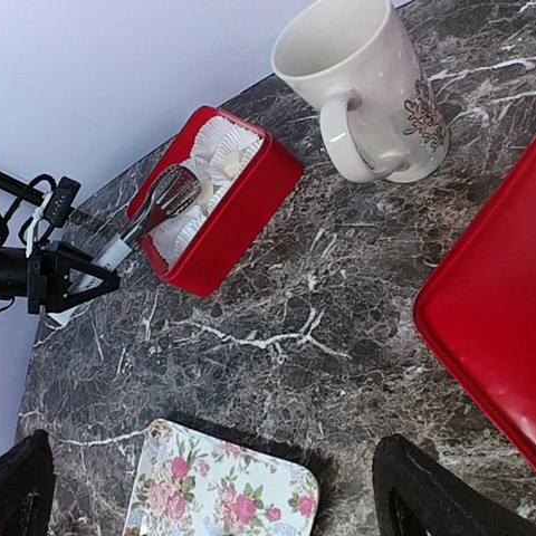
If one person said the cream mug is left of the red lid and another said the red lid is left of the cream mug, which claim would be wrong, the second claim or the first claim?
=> The second claim.
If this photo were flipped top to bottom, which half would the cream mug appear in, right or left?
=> Right.
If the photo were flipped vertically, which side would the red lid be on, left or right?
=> Right.
